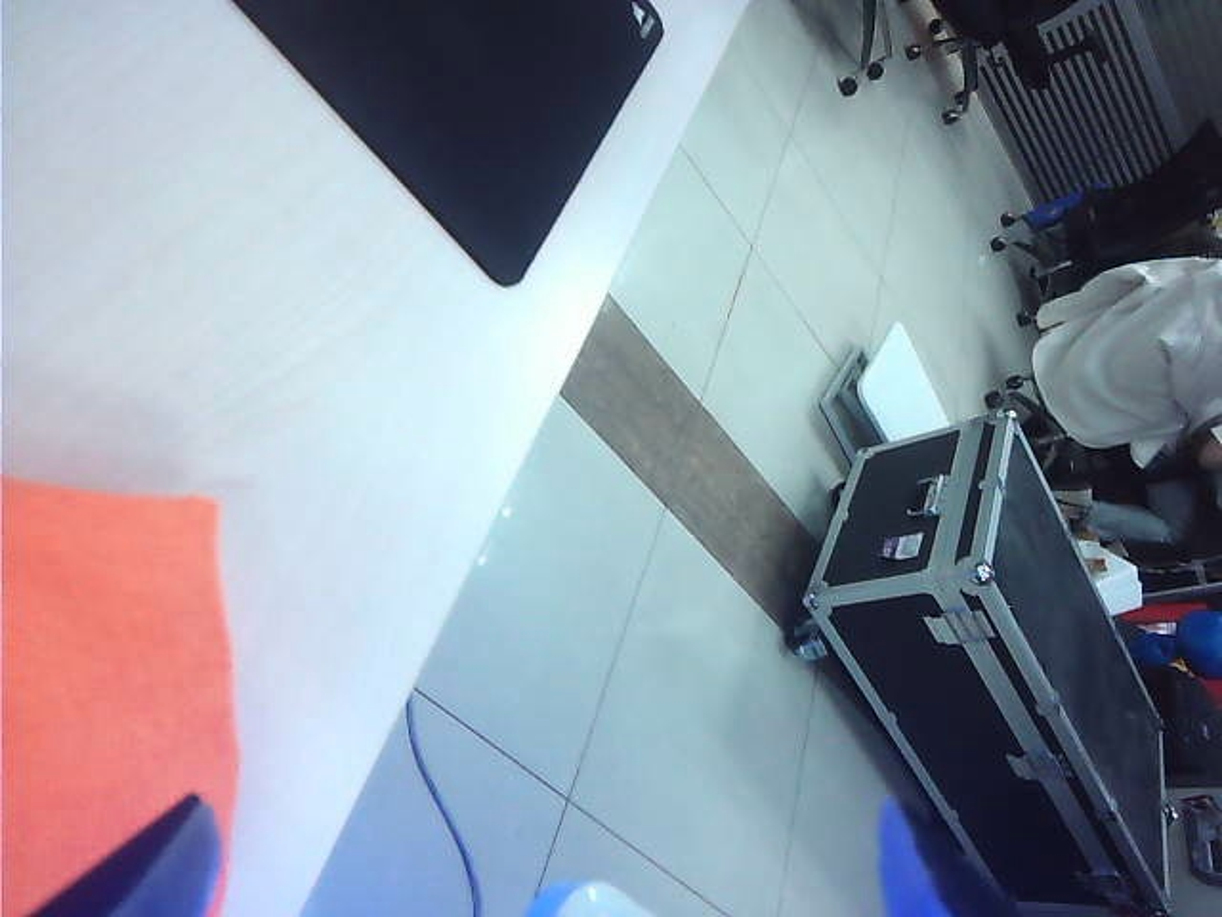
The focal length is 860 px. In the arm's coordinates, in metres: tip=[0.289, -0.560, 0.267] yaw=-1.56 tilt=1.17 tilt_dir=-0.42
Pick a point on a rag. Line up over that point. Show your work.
Rag: pixel (107, 671)
Spot straight below the gripper: (18, 859)
Error right in the picture ≈ 0.007 m
Error up in the picture ≈ 0.051 m
Picture right, in the arm's axes = (cos(yaw), sin(yaw)) = (cos(-1.56), sin(-1.56)) = (0.011, -1.000)
Picture up, in the arm's axes = (-sin(yaw), cos(yaw)) = (1.000, 0.011)
Move = error right · picture right + error up · picture up = 0.007 · (0.011, -1.000) + 0.051 · (1.000, 0.011) = (0.051, -0.006) m
Goal = tip + move = (0.289, -0.560) + (0.051, -0.006) = (0.340, -0.566) m
Length of the move = √(0.051² + (-0.006)²) = 0.051 m
Lined up before the move (within 0.02 m)? 0.051 ≥ 0.02, so no
